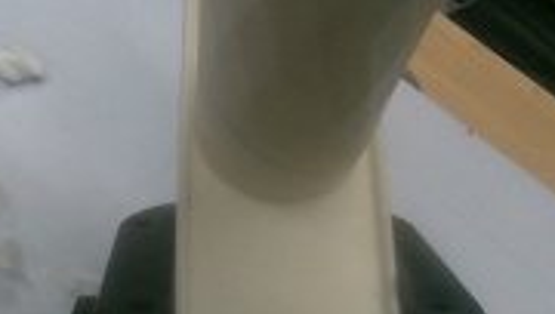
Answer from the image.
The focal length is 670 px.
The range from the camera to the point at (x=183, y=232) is 3 inches.
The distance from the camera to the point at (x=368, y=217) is 4 inches.
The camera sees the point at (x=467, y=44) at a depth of 15 inches.
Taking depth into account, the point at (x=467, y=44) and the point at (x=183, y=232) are 13 inches apart.
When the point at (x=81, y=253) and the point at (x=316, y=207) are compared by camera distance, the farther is the point at (x=81, y=253).
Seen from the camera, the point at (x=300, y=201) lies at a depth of 4 inches.
